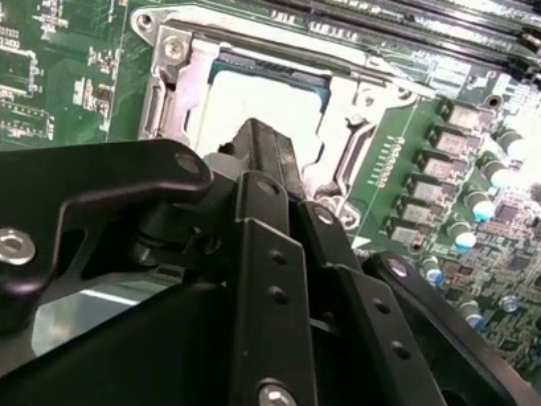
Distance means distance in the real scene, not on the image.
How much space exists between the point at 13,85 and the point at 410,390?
174mm

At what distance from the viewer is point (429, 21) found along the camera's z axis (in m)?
0.176

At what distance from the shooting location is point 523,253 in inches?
9.00

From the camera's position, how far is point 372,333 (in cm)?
8.9

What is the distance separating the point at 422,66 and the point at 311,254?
0.334 ft

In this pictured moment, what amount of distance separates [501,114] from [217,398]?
16.8cm

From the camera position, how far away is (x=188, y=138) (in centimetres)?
19.1

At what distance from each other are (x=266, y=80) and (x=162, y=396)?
132 millimetres

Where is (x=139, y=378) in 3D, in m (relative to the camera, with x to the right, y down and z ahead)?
(-0.017, 0.023, 0.068)

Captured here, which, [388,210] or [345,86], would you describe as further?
[388,210]

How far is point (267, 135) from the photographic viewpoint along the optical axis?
0.520 feet

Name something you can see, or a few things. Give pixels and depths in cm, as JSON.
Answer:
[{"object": "cpu", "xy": [257, 91], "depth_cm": 18.2}]

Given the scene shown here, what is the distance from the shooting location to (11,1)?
0.172 metres

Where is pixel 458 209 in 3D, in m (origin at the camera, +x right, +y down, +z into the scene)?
(0.075, 0.002, 0.217)

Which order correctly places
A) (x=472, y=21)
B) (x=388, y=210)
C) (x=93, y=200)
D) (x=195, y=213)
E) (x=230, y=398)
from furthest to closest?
(x=388, y=210) > (x=472, y=21) > (x=195, y=213) > (x=93, y=200) > (x=230, y=398)

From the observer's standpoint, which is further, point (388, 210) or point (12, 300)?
point (388, 210)

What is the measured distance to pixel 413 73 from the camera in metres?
0.187

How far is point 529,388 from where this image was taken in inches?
4.14
